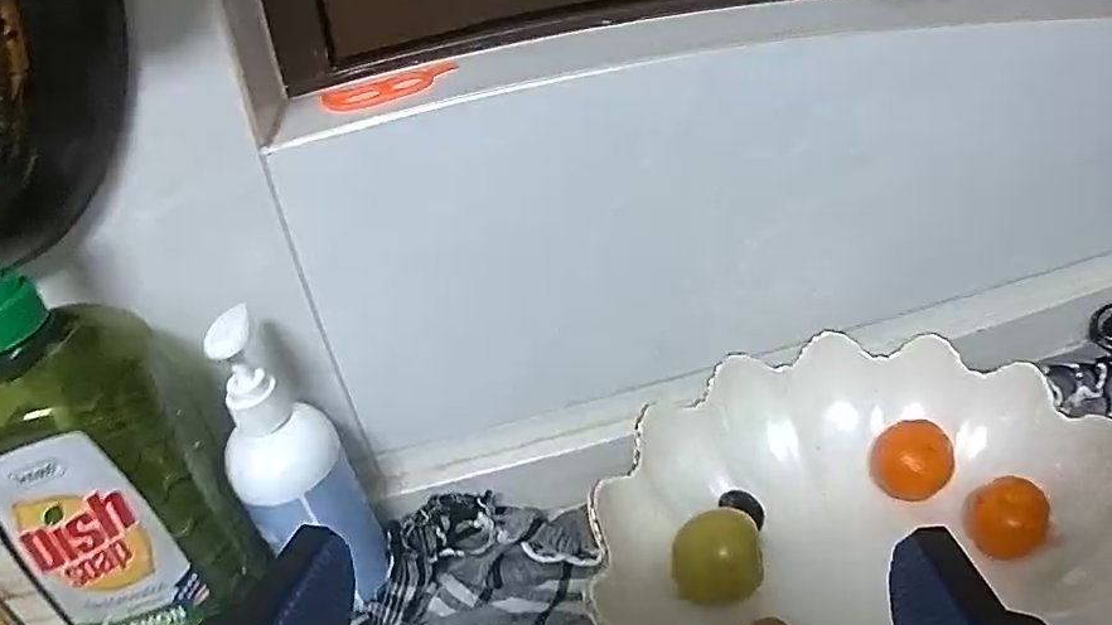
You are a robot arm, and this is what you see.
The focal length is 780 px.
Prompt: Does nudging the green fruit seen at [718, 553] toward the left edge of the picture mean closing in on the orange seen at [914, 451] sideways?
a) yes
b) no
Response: b) no

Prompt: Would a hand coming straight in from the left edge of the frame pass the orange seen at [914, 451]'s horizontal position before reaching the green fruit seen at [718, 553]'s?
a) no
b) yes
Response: a) no

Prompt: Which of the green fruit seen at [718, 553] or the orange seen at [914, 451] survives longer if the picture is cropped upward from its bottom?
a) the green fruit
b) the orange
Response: b) the orange

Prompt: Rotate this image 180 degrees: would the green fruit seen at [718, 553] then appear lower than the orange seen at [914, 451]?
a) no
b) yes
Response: a) no

